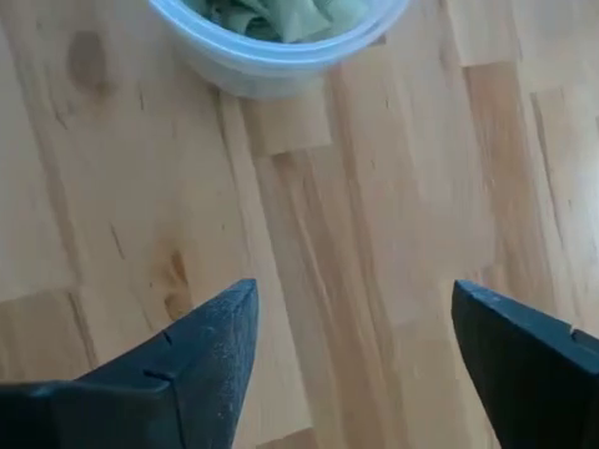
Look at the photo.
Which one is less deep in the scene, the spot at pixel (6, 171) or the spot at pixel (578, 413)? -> spot at pixel (578, 413)
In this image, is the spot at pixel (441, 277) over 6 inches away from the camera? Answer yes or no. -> Yes.
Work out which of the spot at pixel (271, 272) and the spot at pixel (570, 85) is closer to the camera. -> spot at pixel (271, 272)
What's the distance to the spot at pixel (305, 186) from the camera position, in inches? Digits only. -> 8.4
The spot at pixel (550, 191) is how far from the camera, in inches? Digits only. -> 9.6
